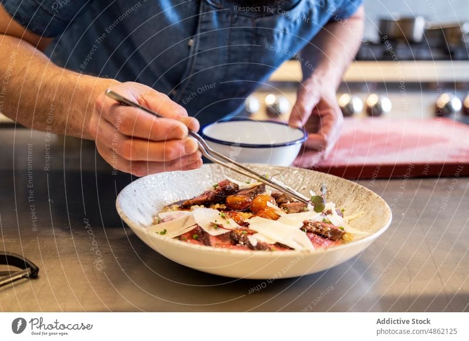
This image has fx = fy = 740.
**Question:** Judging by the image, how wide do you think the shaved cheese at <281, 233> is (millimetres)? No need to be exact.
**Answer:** 25 mm

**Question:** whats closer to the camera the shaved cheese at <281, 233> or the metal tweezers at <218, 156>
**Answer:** The shaved cheese

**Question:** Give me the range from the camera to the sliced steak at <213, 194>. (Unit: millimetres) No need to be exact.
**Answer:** 728 mm

